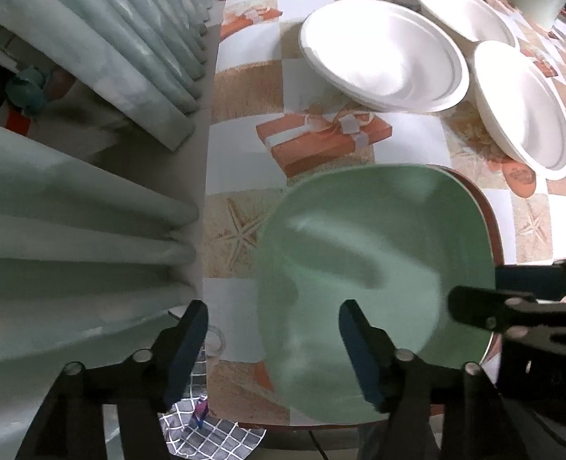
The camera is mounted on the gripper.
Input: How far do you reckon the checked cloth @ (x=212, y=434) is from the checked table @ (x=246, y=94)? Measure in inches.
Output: ~26.0 inches
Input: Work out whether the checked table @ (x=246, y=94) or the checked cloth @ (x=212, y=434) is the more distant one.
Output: The checked cloth is farther.
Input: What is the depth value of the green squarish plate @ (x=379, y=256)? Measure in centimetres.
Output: About 16.3 centimetres from the camera.
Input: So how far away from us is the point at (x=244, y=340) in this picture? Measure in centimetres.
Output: About 19.0 centimetres from the camera.
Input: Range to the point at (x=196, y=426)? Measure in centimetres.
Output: Depth: 44.4 centimetres.
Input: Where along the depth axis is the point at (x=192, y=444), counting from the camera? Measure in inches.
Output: Maybe 16.7 inches.
